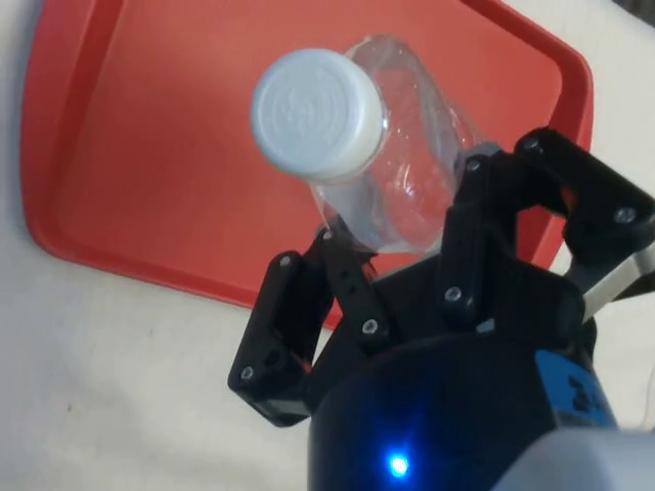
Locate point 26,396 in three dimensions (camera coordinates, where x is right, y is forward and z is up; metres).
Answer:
(-0.189, 0.391, -0.087)

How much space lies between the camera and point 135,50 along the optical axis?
0.370 meters

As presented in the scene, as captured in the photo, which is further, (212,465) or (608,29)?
(608,29)

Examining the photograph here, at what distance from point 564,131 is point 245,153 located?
258 mm

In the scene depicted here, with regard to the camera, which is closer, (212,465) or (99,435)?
(99,435)

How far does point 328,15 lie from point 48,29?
0.172 metres

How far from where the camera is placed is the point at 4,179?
0.358m

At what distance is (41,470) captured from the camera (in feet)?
1.329

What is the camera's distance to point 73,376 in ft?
1.312

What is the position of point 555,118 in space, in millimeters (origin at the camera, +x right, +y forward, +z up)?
(180, 501, 111)

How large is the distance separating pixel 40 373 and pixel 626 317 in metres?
0.507

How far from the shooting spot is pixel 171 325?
16.48 inches

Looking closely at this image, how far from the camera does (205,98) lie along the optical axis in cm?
39.2

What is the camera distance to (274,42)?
0.401m

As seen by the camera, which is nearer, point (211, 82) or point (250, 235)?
point (211, 82)

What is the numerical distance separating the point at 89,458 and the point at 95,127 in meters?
0.217

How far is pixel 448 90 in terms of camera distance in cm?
45.9
